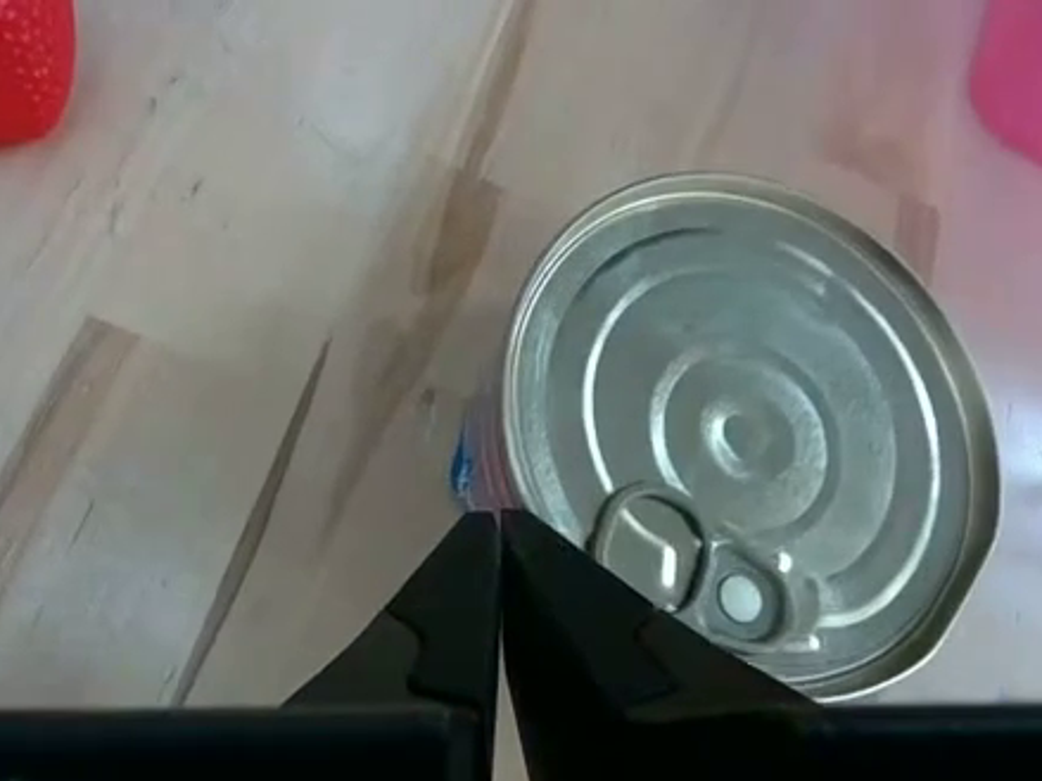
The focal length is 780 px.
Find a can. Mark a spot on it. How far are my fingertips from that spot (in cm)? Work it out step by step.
Where the fingertips would meet: at (514, 551), depth ≈ 10.9 cm
Can: at (732, 423), depth ≈ 12.8 cm
Forward = object depth - fingertip depth = 12.8 - 10.9 = 1.9 cm
Right of the fingertips ≈ 3.8 cm
Down from the fingertips ≈ -1.8 cm
Distance = √(forward² + right² + down²) = √(1.9² + 3.8² + (-1.8)²) = 4.6 cm
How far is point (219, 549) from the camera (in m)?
0.140
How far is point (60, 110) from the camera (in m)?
0.151
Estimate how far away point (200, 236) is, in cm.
15.6
